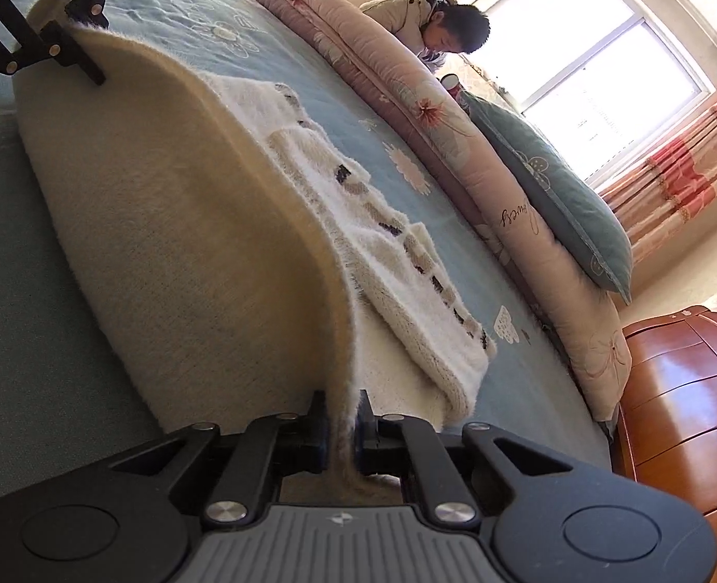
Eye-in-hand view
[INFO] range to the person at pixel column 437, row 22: 1153 mm
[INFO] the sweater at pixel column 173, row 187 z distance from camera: 148 mm
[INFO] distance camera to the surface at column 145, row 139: 149 mm
